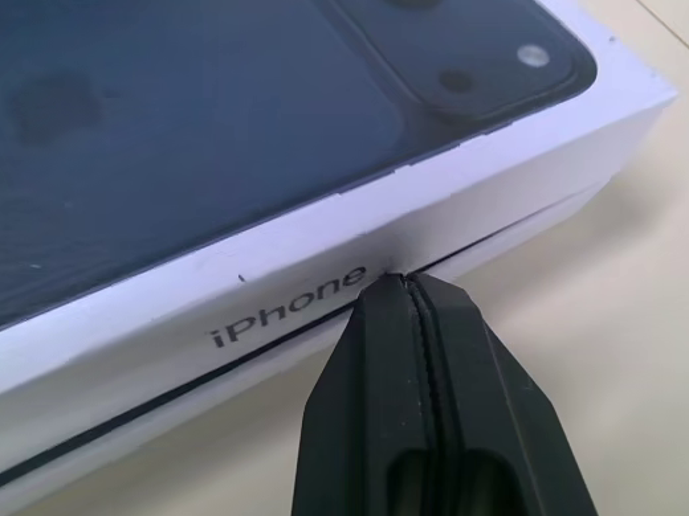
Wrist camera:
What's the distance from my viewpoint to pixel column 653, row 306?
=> about 131mm
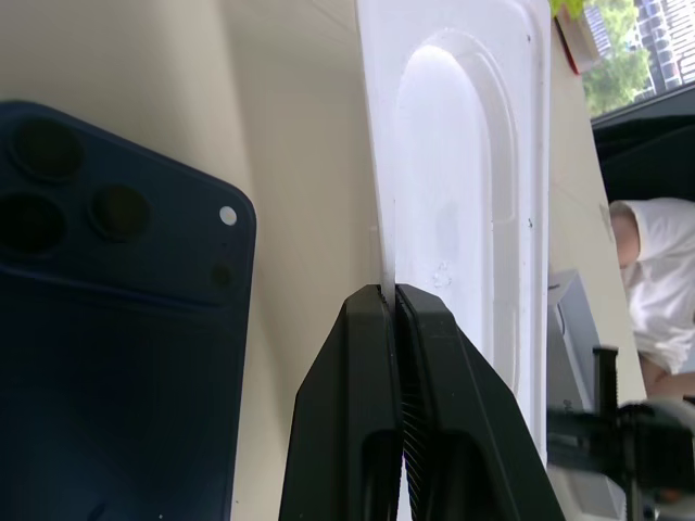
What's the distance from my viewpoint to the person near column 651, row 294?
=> about 911mm
